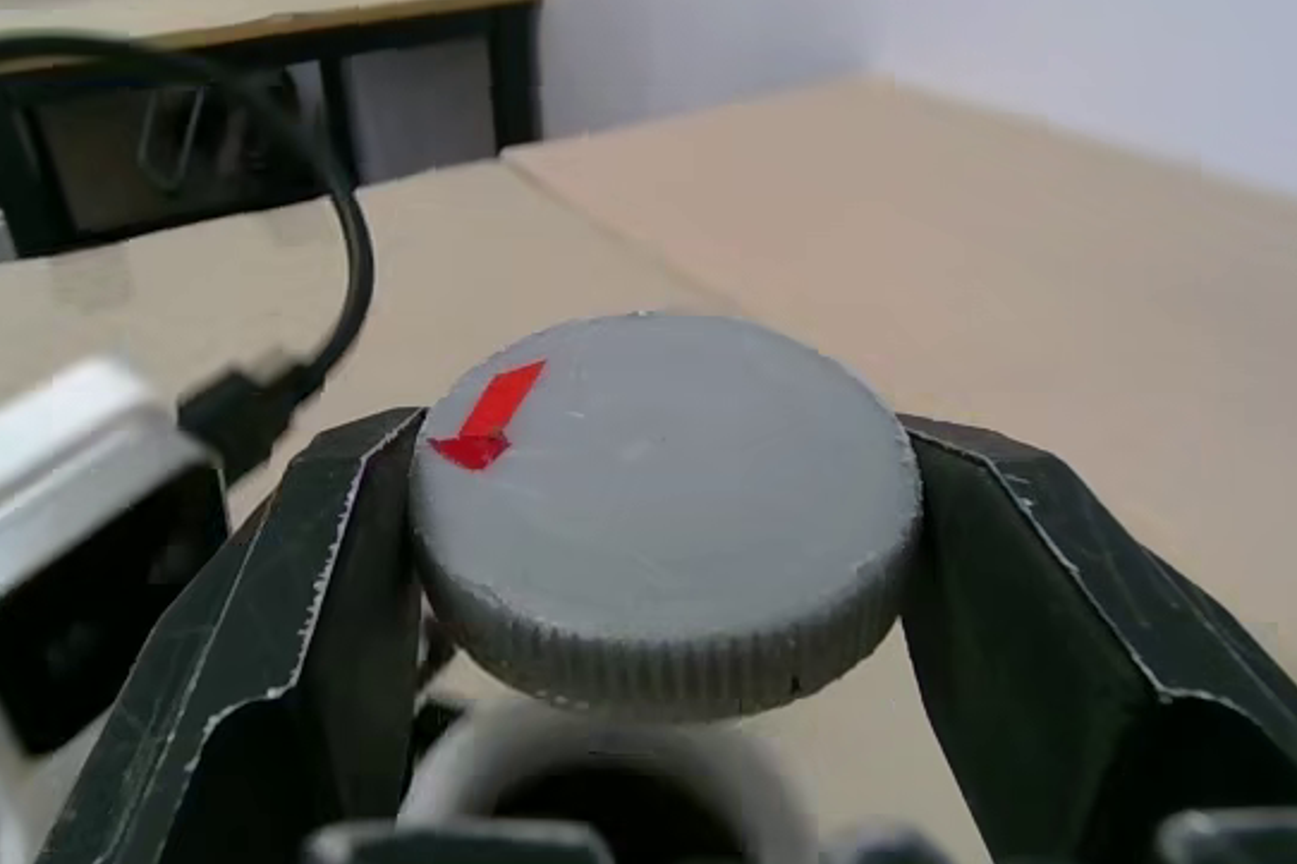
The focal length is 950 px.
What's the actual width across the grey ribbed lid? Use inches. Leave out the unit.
1.8
